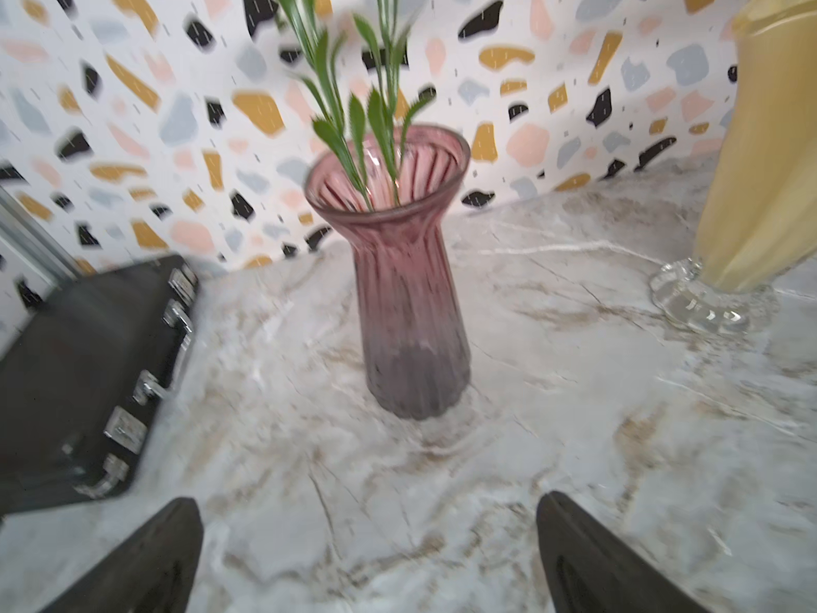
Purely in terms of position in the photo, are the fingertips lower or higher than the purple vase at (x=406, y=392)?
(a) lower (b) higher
a
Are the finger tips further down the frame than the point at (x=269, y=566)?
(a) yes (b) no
b
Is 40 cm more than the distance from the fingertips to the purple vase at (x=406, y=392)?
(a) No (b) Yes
b
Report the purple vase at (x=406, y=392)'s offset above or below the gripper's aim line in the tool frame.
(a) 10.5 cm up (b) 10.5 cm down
b
